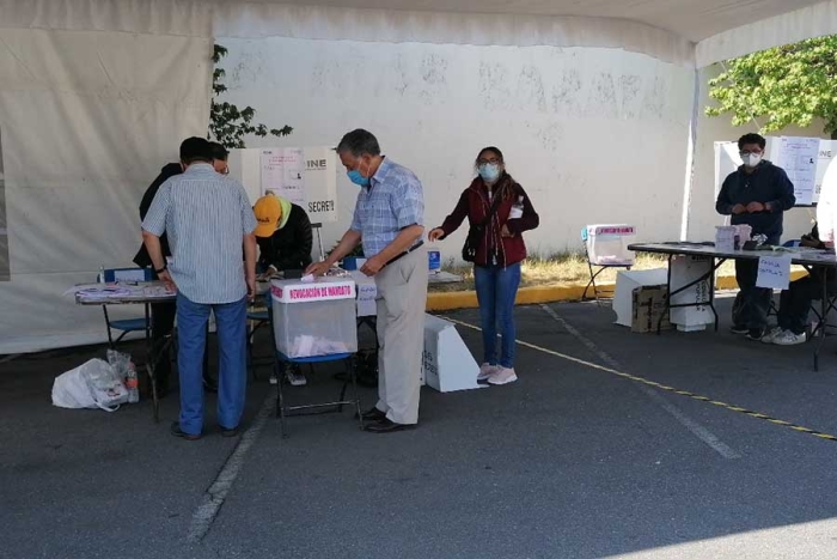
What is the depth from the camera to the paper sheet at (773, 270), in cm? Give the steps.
Edges: (773, 255), (773, 289)
Real size across the view ~ 27.1 cm
Size in the image = 289 - 255 = 34 px
Focal length ~ 840 px
Distance = focal length * real size / size in the image = 840 * 27.1 / 34 = 669.5 cm
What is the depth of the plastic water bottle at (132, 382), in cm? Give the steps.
Edges: (130, 361), (134, 403)
Real size across the view ~ 28.5 cm
Size in the image = sqrt((134 - 130)**2 + (403 - 361)**2) = 42 px
Distance = focal length * real size / size in the image = 840 * 28.5 / 42 = 570.0 cm
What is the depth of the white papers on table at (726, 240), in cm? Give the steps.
Edges: (725, 225), (725, 252)
Real size across the view ~ 23.3 cm
Size in the image = 252 - 225 = 27 px
Distance = focal length * real size / size in the image = 840 * 23.3 / 27 = 724.9 cm
